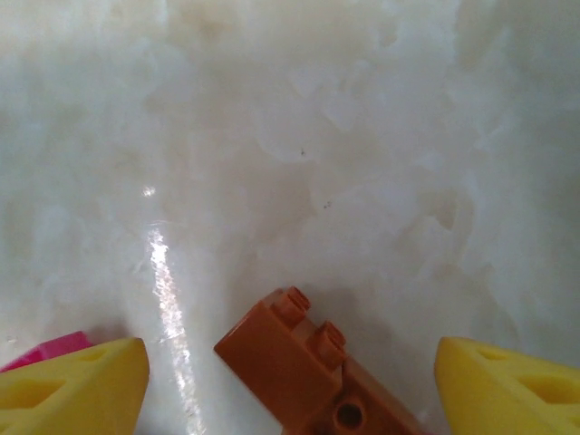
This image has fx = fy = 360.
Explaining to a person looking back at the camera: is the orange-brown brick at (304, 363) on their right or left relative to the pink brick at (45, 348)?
left

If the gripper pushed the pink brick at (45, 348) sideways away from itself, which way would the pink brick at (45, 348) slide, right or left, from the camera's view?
left

